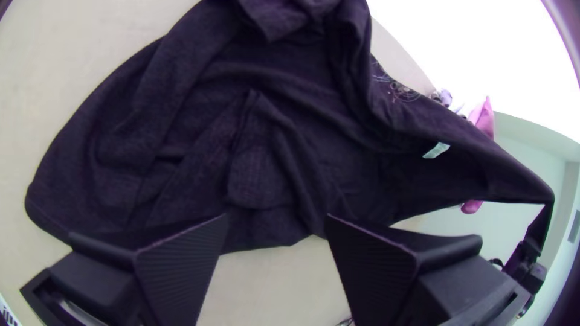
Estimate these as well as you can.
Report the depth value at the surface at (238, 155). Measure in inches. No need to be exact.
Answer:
The surface at (238, 155) sits about 7 inches away.
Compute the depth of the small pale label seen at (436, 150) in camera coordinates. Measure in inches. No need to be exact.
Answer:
Approximately 10 inches.
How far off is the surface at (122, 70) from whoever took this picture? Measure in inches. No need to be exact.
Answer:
Roughly 4 inches from the viewpoint.
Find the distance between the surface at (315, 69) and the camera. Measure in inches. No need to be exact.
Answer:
I'd say 8 inches.
